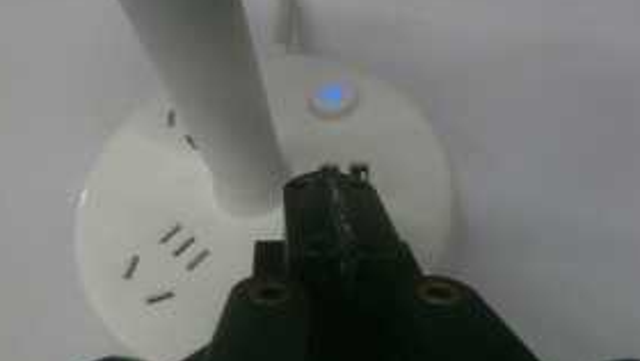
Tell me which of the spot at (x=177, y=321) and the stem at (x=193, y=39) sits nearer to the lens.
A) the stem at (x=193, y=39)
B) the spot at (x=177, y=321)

A

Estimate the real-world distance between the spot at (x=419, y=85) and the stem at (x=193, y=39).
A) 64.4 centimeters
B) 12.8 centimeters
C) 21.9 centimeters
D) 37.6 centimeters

B

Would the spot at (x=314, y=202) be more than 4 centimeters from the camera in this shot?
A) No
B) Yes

B

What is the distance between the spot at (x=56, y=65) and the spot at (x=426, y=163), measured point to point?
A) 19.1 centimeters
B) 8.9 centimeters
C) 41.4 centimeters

A

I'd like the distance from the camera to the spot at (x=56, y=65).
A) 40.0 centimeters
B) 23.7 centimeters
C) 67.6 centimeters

B

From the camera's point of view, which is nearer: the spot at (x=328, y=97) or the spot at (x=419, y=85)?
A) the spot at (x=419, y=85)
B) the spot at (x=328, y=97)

B

